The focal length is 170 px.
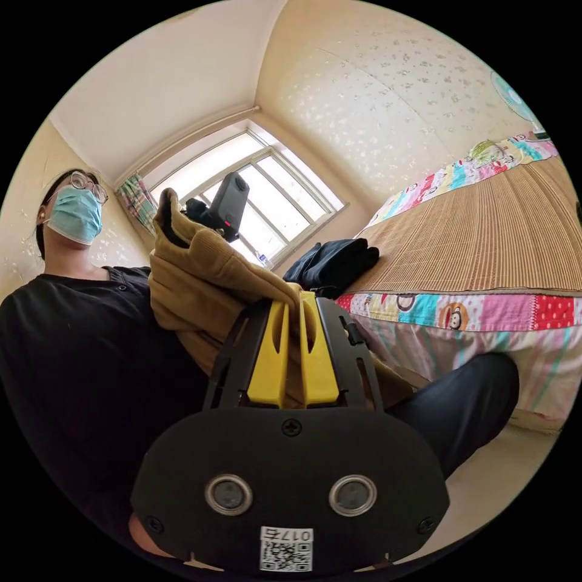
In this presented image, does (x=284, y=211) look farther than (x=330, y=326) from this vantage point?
Yes

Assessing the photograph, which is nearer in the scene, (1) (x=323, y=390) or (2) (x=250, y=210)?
(1) (x=323, y=390)

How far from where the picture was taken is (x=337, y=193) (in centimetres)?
204.1

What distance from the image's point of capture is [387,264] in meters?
0.637

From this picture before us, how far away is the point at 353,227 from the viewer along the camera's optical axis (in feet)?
6.745

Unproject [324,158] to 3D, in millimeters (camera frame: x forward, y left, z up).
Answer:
(1957, -500, 2011)

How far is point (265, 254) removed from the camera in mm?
2070

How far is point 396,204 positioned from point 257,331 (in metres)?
1.838

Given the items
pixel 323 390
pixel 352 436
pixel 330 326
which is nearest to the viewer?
pixel 352 436

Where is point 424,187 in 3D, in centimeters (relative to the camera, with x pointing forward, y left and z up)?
(100.0, -117.6, 94.5)

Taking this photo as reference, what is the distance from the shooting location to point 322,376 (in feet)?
0.213

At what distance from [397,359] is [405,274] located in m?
0.311

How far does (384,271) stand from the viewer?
0.606m

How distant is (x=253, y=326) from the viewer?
0.289ft

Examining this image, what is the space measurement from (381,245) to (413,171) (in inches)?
53.39

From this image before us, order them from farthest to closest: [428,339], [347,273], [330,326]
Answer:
[347,273] → [428,339] → [330,326]

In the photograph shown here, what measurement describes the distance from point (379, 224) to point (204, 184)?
225.6 centimetres

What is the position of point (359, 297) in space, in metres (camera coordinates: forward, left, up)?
(0.609, -0.263, -0.006)

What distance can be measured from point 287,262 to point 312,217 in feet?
2.803

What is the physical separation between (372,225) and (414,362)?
1.323 meters

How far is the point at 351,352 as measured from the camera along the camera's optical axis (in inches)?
2.89

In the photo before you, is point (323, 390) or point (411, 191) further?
point (411, 191)

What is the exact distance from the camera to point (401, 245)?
2.193 ft
